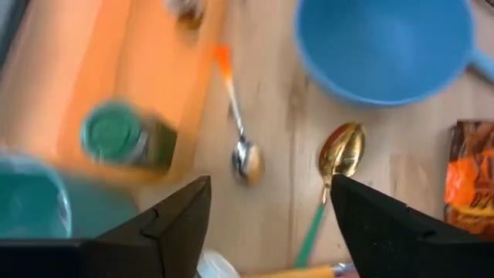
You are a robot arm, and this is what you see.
[request] What direction, left or right, puts the gripper in line with the gold spoon at [343, 150]?
[reply] The answer is right.
[request] Depth reading at the gold spoon at [343, 150] in mm?
[reply] It's roughly 238 millimetres from the lens.
